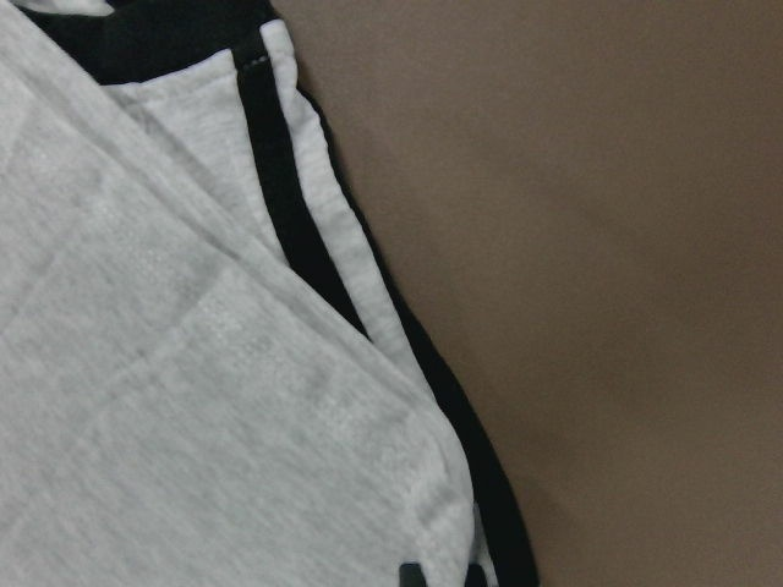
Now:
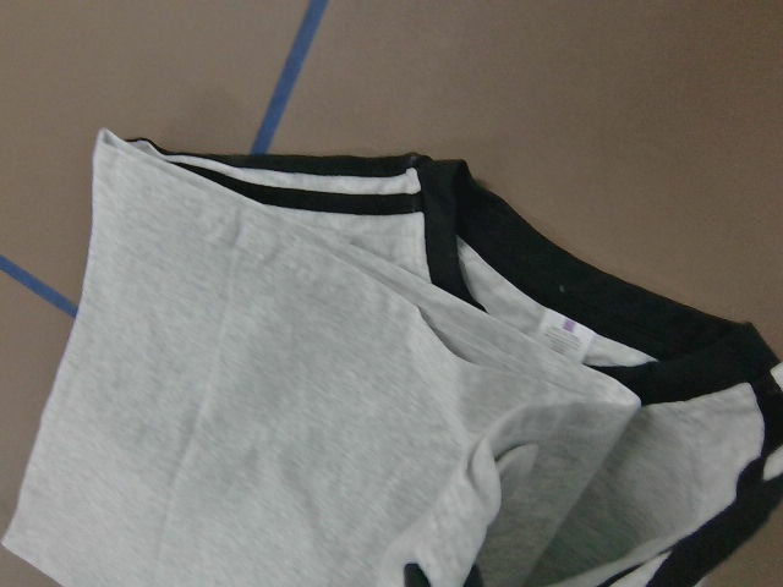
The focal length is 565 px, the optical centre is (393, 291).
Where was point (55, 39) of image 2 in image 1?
out of view
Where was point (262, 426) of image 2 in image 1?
out of view
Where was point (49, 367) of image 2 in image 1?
out of view
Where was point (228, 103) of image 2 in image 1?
out of view
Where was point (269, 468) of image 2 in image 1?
out of view
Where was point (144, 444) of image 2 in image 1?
out of view
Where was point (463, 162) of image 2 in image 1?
out of view
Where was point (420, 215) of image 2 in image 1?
out of view
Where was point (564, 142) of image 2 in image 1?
out of view
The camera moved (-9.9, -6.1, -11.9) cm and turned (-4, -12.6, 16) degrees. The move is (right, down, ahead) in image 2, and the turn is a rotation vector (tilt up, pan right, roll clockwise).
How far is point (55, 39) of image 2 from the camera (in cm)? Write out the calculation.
Match in image 1: out of view, so can't triangulate
Depth by eye ~ 35.7 cm
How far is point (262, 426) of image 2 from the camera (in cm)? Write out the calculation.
Match in image 1: out of view, so can't triangulate
Depth by eye ~ 34.4 cm
